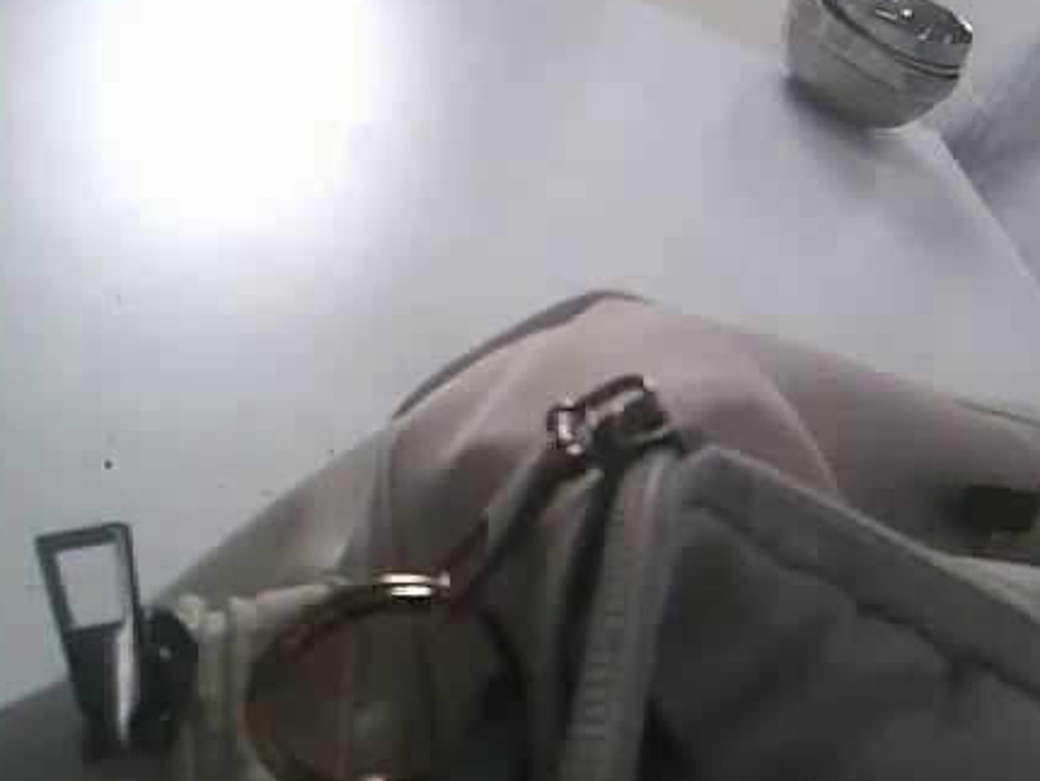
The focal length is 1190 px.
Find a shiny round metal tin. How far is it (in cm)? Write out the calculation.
Position in the image: (876, 44)
Endpoints: (783, 21), (958, 79)
Size in pixels = sqrt((958 - 783)**2 + (79 - 21)**2) = 184 px
Physical size ~ 14.7 cm
Distance = focal length * physical size / size in pixels = 1190 * 14.7 / 184 = 95.1 cm
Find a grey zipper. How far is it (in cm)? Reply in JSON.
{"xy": [593, 729], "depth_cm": 10.2}
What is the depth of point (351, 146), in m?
0.584
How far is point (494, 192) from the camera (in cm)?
61.9
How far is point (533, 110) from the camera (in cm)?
71.9
